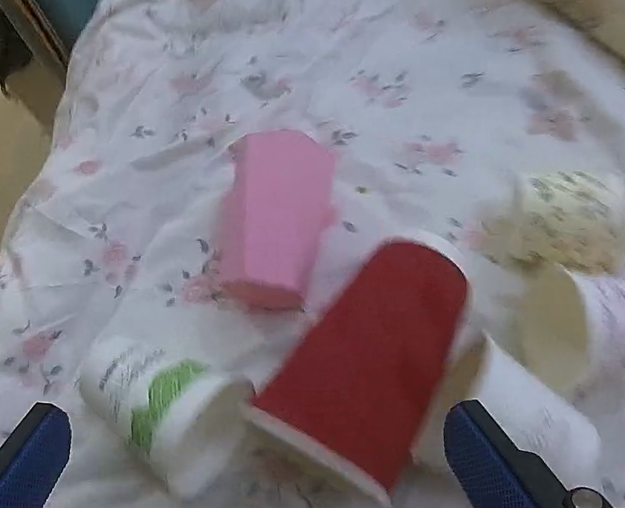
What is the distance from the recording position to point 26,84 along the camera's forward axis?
0.768 m

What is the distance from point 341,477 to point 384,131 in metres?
0.253

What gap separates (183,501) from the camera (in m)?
0.232

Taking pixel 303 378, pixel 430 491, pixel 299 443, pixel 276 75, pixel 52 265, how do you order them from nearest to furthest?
pixel 299 443, pixel 303 378, pixel 430 491, pixel 52 265, pixel 276 75

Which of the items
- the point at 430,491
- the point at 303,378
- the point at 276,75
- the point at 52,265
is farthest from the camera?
the point at 276,75

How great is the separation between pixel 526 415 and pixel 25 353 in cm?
31.0

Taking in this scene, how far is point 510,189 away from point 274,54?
23.9cm

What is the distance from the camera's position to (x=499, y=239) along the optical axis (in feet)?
0.932

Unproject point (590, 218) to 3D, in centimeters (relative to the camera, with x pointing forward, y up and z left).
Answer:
(22.6, 2.2, -16.0)

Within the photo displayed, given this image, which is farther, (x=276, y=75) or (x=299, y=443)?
(x=276, y=75)

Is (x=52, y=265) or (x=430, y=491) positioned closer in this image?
(x=430, y=491)

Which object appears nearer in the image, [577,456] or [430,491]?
[577,456]

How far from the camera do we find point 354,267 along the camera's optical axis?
0.289 m

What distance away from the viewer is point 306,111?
0.356m

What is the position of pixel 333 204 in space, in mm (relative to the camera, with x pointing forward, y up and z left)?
(314, 34, -15)

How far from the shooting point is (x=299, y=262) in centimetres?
25.9

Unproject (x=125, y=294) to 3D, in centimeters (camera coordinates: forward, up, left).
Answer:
(30.4, -2.8, 13.1)

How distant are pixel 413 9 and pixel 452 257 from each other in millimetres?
278

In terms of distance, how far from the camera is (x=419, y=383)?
0.198 meters

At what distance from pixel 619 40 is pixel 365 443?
15.75 inches

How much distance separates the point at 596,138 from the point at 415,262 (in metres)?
0.212

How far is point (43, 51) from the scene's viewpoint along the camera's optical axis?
1.483 feet

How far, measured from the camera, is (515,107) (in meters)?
0.336
